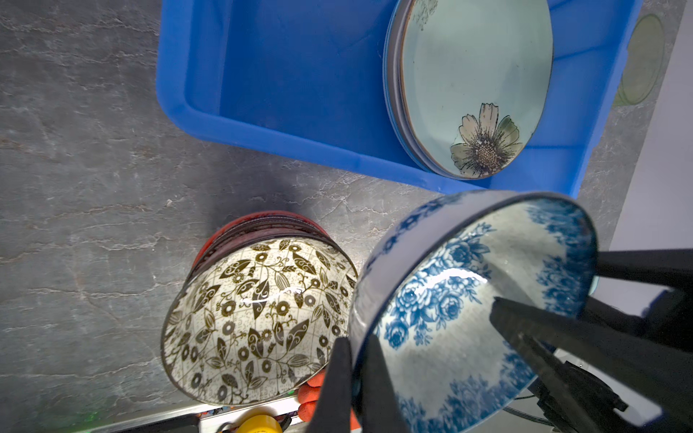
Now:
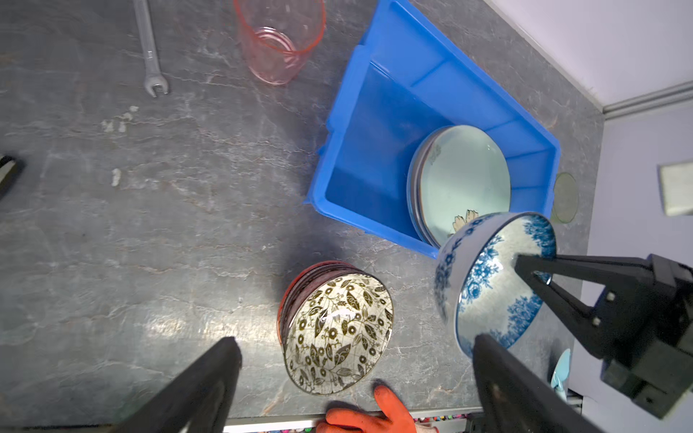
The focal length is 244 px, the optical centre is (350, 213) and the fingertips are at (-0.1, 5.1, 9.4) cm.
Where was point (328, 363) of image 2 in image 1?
[276, 350]
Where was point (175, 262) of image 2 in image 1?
[29, 242]
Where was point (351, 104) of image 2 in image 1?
out of view
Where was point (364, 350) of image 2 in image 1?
[325, 329]
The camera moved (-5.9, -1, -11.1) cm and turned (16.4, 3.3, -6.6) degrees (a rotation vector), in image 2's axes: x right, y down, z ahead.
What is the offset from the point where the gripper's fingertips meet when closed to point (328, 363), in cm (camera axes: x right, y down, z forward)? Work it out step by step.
Same point in image 1: (276, 350)
Lens distortion: small
With the camera's turn undone = (276, 350) rotated by (-16.4, -3.3, 6.6) degrees = (216, 454)
Parallax in x = 216 - 328 = -112 px
Pixels from centre = 216 - 350 = -134 px
Depth = (focal length * move right - pixels from centre * move ahead) / parallax = (244 * (-5.9) - (-134) * (-11.1)) / (-112) = (-1439.6 - 1487.4) / (-112) = -2927 / (-112) = 26.1 cm
Right of the camera ~ -2.4 cm
Down from the camera ~ 15.1 cm
From the fingertips = (right, down, depth) - fingertips = (-2.4, 15.1, 26.1) - (-0.1, 5.1, 9.4) = (-2.3, 10.0, 16.7) cm
Would closing now pinch that exact spot? no
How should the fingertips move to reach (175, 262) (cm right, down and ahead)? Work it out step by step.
Same point in image 1: (29, 242)
Lens distortion: small
With the camera's turn undone = (29, 242) rotated by (-16.4, -3.3, 6.6) degrees = (-40, 278)
Parallax in x = -40 - 175 = -215 px
Pixels from centre = -40 - 350 = -390 px
Depth = (focal length * move right - pixels from centre * move ahead) / parallax = (244 * (-5.9) - (-390) * (-11.1)) / (-215) = (-1439.6 - 4329) / (-215) = -5768.6 / (-215) = 26.8 cm
Right of the camera ~ -19.3 cm
Down from the camera ~ 5.0 cm
From the fingertips = (right, down, depth) - fingertips = (-19.3, 5.0, 26.8) - (-0.1, 5.1, 9.4) = (-19.2, -0.1, 17.4) cm
Would closing now pinch that exact spot? no
